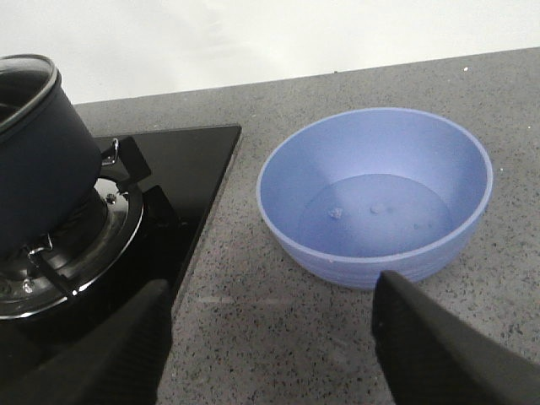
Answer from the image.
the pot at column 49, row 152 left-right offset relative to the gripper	left by 16cm
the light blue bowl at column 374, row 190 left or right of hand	right
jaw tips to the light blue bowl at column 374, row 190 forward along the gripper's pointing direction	21cm
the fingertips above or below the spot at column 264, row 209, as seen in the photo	below
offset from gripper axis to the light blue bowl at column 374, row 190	right by 8cm, then down by 4cm
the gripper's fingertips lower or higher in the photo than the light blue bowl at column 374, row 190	lower
